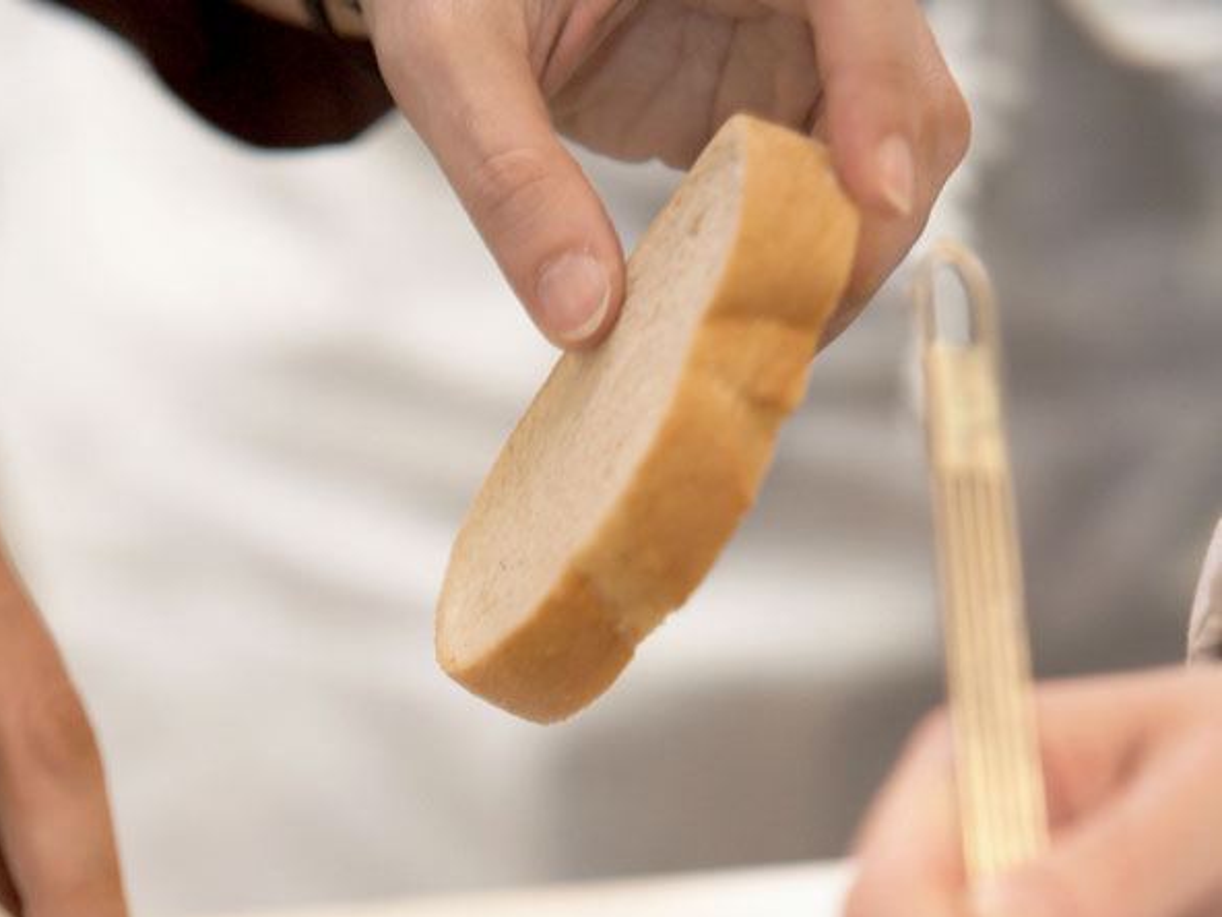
Could you tell me how long the slice of bread at (651,430) is in the real world?
approx. 103 mm
Work out how far the slice of bread at (651,430) is from the camera's viewpoint.
approx. 571 mm
